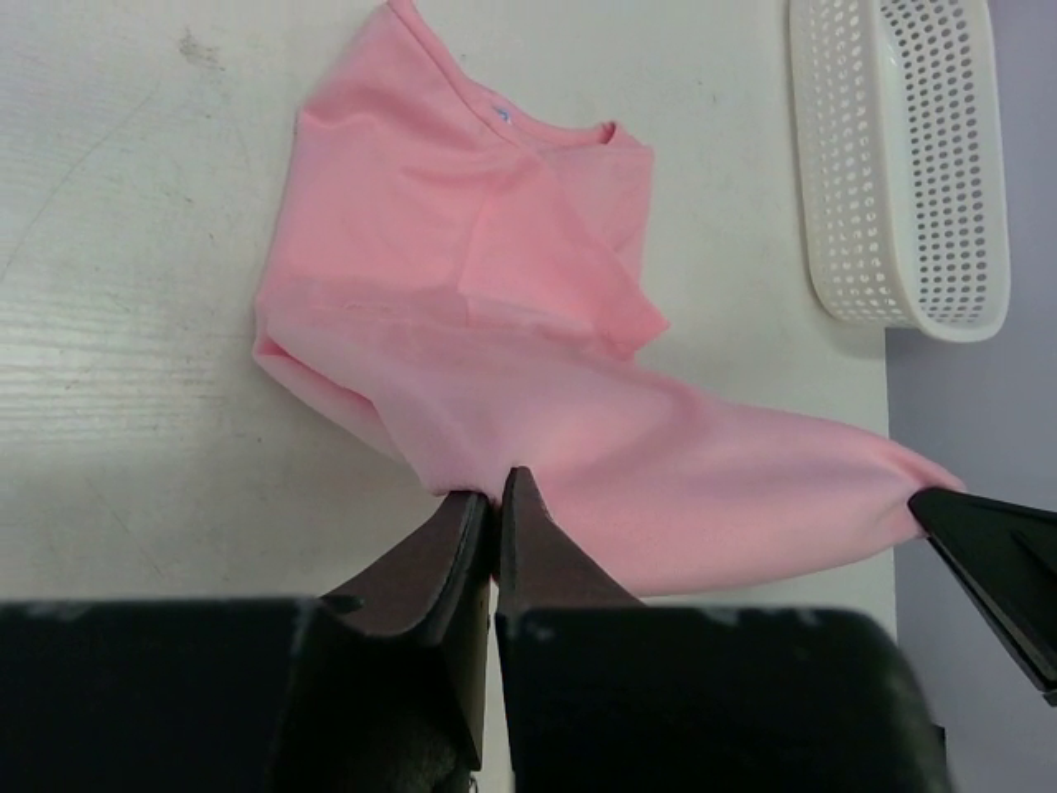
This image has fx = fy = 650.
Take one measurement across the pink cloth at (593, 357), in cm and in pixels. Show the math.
Actual size ≈ 31.0 cm
Edges: (292, 145), (873, 554)
Size in the image = √((873 − 292)² + (554 − 145)²) = 711 px
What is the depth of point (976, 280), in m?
0.616
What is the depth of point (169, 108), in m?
0.272
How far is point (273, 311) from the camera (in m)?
0.283
